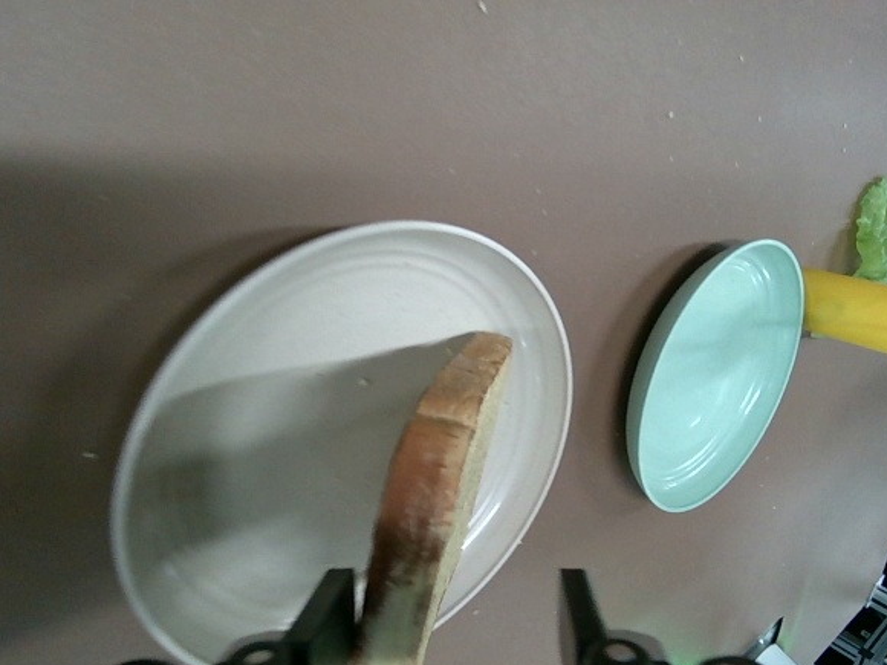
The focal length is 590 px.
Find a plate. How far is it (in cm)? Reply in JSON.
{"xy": [719, 355], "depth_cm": 44.5}
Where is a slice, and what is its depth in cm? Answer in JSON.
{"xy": [439, 457], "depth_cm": 14.9}
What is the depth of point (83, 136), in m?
0.165
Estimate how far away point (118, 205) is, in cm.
17.5
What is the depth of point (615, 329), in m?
0.358
